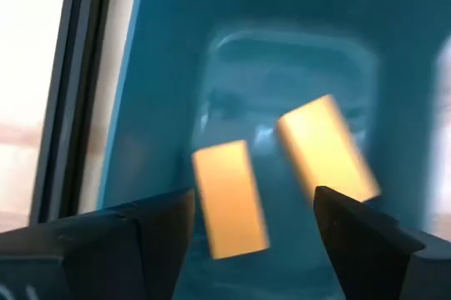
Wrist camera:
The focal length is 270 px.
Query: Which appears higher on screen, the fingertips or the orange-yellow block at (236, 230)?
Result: the fingertips
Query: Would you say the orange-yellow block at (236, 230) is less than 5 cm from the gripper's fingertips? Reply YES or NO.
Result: YES
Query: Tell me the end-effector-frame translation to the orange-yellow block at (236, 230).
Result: left: 0.6 cm, then down: 2.8 cm, then forward: 1.8 cm
